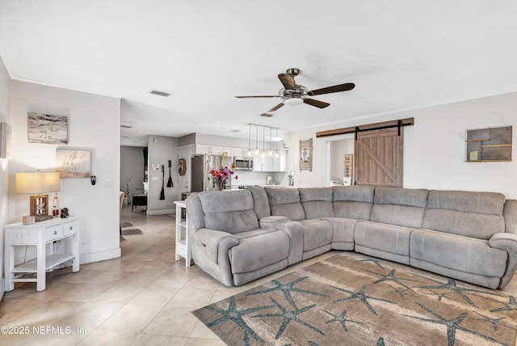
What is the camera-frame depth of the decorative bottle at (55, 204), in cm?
337.3
